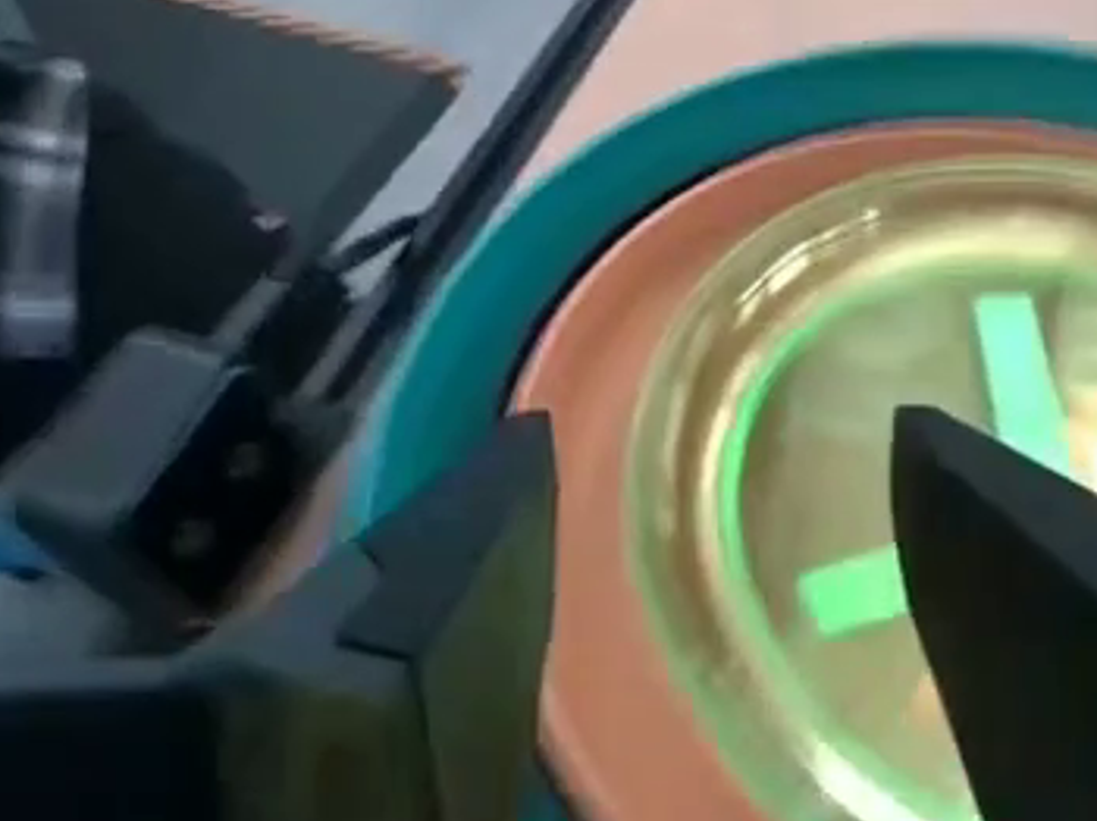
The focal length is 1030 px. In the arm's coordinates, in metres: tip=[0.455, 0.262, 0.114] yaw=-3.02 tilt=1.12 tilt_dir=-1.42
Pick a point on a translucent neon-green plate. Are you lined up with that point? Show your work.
Translucent neon-green plate: pixel (1089, 415)
Where the gripper would land, going straight down: (718, 721)
Error right in the image ≈ 0.074 m
Error up in the image ≈ 0.059 m
Image right, in the arm's axes = (cos(yaw), sin(yaw)) = (cos(-3.02), sin(-3.02)) = (-0.993, -0.121)
Image up, in the arm's axes = (-sin(yaw), cos(yaw)) = (0.121, -0.993)
Move = error right · image right + error up · image up = 0.074 · (-0.993, -0.121) + 0.059 · (0.121, -0.993) = (-0.066, -0.068) m
New position = tip + move = (0.455, 0.262) + (-0.066, -0.068) = (0.389, 0.194) m
Distance to move = √((-0.066)² + (-0.068)²) = 0.095 m
Lined up (within 0.02 m)? 0.095 ≥ 0.02, so no
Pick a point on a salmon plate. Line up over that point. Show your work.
Salmon plate: pixel (619, 368)
Where the gripper would land, going straight down: (718, 721)
Error right in the image ≈ -0.016 m
Error up in the image ≈ 0.065 m
Image right, in the arm's axes = (cos(yaw), sin(yaw)) = (cos(-3.02), sin(-3.02)) = (-0.993, -0.121)
Image up, in the arm's axes = (-sin(yaw), cos(yaw)) = (0.121, -0.993)
Move = error right · image right + error up · image up = -0.016 · (-0.993, -0.121) + 0.065 · (0.121, -0.993) = (0.024, -0.063) m
New position = tip + move = (0.455, 0.262) + (0.024, -0.063) = (0.479, 0.199) m
Distance to move = √(0.024² + (-0.063)²) = 0.067 m
Lined up before moving (within 0.02 m)? 0.067 ≥ 0.02, so no
